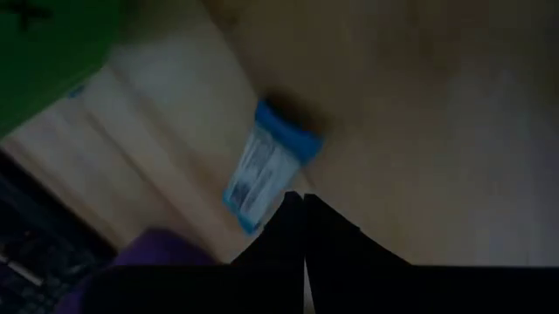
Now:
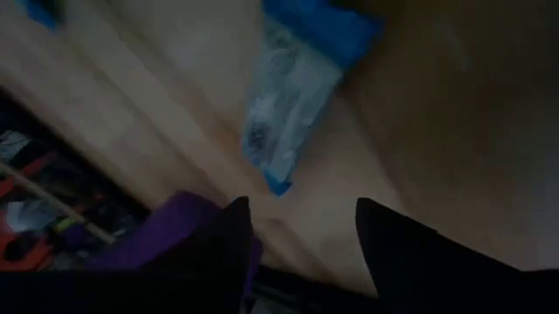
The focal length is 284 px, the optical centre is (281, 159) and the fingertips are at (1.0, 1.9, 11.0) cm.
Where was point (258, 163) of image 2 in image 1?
[236, 210]
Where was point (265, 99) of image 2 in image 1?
[251, 169]
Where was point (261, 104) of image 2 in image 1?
[247, 170]
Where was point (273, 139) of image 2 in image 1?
[252, 196]
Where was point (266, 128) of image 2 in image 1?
[248, 188]
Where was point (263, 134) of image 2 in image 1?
[244, 191]
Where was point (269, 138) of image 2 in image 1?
[249, 195]
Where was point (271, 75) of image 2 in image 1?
[256, 156]
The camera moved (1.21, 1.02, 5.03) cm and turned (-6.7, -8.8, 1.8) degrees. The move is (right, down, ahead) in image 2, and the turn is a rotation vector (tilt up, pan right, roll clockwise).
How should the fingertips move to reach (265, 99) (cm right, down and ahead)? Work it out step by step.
Match in image 1: (251, 169)
Lens distortion: small
Corrected for the turn = (251, 169) rotated by (6.7, 8.8, -1.8) degrees = (295, 136)
Disparity in y = 136 - 99 = 37 px
Pixels from centre = 136 - 159 = -23 px
Depth = (focal length * move down - pixels from centre * move ahead) / disparity = (284 * 1.02 - (-23) * 5.03) / 37 = (289.68 - (-115.69)) / 37 = 405.37 / 37 = 11.0 cm
Right of the camera = (x - centre x) * depth / focal length = (265 - 281) * 11.0 / 284 = -0.6 cm
Down from the camera = (y - centre y) * depth / focal length = (99 - 159) * 11.0 / 284 = -2.3 cm
Offset = (right, down, depth) - fingertips = (-0.6, -2.3, 11.0) - (1.0, 1.9, 11.0) = (-1.6, -4.2, 0.0) cm
Between the fingers? no
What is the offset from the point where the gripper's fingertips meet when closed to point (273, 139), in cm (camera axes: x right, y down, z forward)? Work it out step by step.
Match in image 1: (252, 196)
Lens distortion: small
Corrected for the turn = (252, 196) rotated by (6.7, 8.8, -1.8) degrees = (296, 163)
Disparity in y = 163 - 139 = 24 px
Pixels from centre = 163 - 159 = 4 px
Depth = (focal length * move down - pixels from centre * move ahead) / disparity = (284 * 1.02 - 4 * 5.03) / 24 = (289.68 - 20.12) / 24 = 269.56 / 24 = 11.2 cm
Right of the camera = (x - centre x) * depth / focal length = (273 - 281) * 11.2 / 284 = -0.3 cm
Down from the camera = (y - centre y) * depth / focal length = (139 - 159) * 11.2 / 284 = -0.8 cm
Offset = (right, down, depth) - fingertips = (-0.3, -0.8, 11.2) - (1.0, 1.9, 11.0) = (-1.3, -2.7, 0.2) cm
Between the fingers? no
